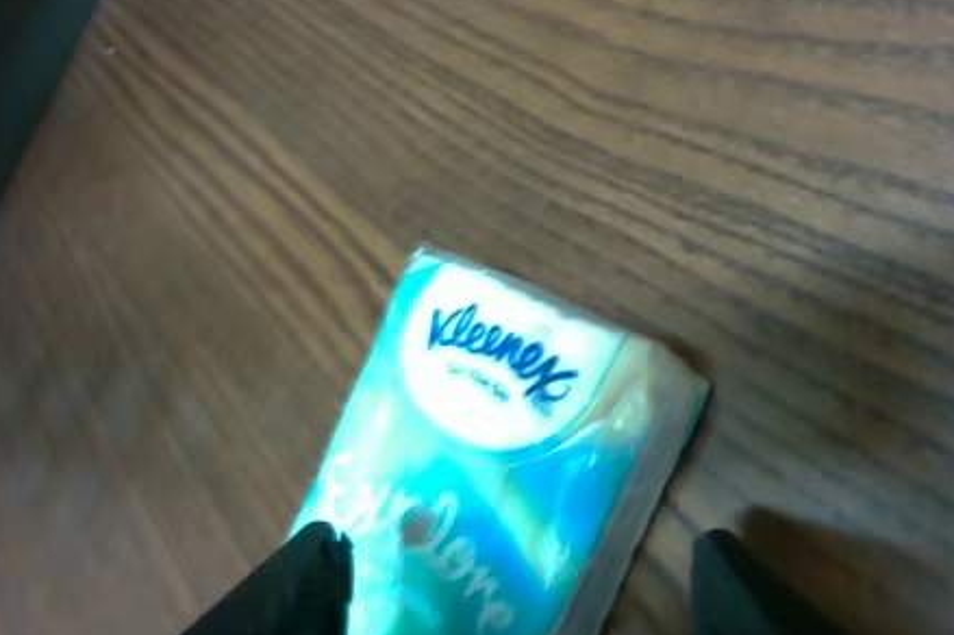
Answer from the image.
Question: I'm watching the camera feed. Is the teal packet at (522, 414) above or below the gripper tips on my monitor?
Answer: Above

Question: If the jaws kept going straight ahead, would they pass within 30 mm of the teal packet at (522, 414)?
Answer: Yes

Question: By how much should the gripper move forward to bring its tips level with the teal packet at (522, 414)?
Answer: About 1.7 cm

